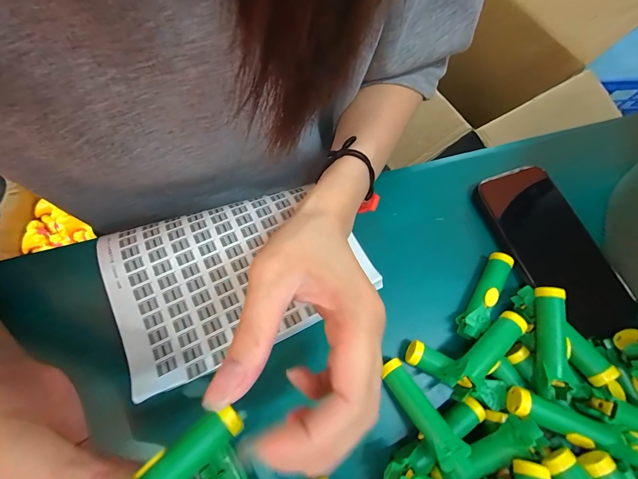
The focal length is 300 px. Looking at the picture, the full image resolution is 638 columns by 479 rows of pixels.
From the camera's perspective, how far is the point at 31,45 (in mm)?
153

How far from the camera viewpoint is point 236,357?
132mm

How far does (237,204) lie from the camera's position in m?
0.29

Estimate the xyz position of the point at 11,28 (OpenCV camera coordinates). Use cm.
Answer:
(-15.0, -10.3, 14.5)

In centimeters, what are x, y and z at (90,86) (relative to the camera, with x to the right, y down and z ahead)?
(-13.6, -9.1, 17.7)

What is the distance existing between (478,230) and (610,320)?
0.15 meters

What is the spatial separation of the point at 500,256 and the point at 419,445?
16.9 centimetres

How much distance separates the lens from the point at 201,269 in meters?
0.26

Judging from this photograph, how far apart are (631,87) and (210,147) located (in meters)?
1.47

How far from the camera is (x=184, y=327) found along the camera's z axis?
0.24 meters

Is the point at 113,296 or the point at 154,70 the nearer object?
the point at 154,70

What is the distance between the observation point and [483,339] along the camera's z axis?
231 millimetres

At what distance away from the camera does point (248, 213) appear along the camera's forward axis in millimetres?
284

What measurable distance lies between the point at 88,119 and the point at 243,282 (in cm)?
15.5

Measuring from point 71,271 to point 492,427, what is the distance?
40.8 cm

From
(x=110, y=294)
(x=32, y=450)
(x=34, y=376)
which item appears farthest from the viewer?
(x=110, y=294)

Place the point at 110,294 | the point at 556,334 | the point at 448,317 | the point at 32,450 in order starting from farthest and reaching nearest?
the point at 448,317, the point at 110,294, the point at 556,334, the point at 32,450

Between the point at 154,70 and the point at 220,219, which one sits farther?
the point at 220,219

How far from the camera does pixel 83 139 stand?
190mm

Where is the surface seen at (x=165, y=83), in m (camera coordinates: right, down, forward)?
(-0.098, -0.100, 0.191)

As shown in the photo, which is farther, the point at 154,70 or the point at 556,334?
the point at 556,334

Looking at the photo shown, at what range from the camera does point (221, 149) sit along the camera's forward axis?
241 millimetres

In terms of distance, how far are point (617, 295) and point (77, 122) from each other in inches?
17.53
